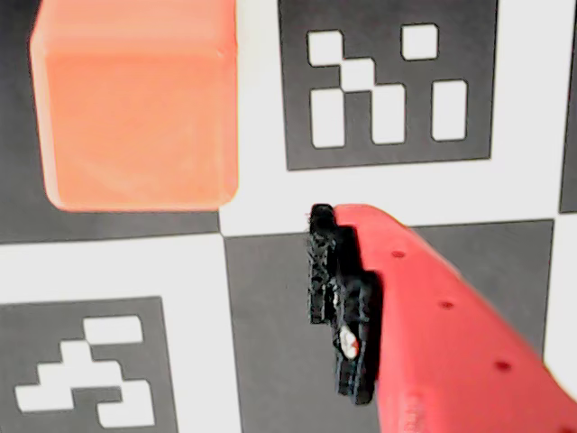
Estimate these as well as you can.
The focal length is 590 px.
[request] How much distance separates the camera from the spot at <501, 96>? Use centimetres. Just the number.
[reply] 7.9
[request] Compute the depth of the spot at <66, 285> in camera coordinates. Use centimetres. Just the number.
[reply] 8.7
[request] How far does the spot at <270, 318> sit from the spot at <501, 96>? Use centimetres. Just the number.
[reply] 4.7
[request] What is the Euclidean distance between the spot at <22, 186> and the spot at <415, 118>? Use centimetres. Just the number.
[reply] 5.5
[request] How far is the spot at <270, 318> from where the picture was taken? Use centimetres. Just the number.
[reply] 9.2
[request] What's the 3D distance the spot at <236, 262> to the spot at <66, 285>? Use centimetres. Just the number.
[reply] 2.6
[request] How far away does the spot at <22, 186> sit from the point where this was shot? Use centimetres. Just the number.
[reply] 8.0
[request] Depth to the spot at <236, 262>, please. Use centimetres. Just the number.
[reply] 8.7
